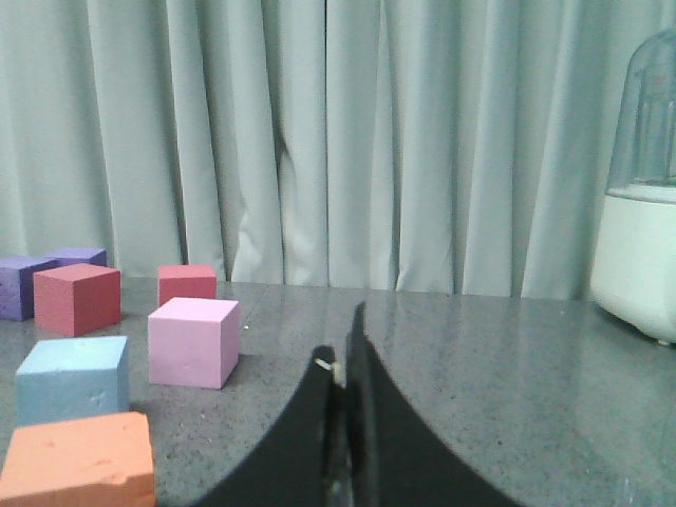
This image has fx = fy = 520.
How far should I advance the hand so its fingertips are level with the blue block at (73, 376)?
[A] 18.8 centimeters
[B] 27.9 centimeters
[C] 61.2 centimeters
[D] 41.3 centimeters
[A] 18.8 centimeters
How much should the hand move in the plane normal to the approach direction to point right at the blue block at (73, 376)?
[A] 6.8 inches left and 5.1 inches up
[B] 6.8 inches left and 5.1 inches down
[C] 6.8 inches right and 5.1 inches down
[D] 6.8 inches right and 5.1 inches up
[B] 6.8 inches left and 5.1 inches down
